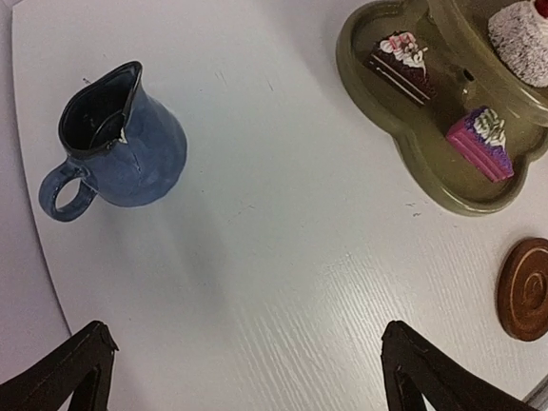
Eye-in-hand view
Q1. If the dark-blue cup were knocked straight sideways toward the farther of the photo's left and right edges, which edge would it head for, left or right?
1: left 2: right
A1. 2

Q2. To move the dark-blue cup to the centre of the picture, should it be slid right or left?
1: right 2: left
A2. 1

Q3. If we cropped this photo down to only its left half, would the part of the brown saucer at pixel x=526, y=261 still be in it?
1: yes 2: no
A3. 2

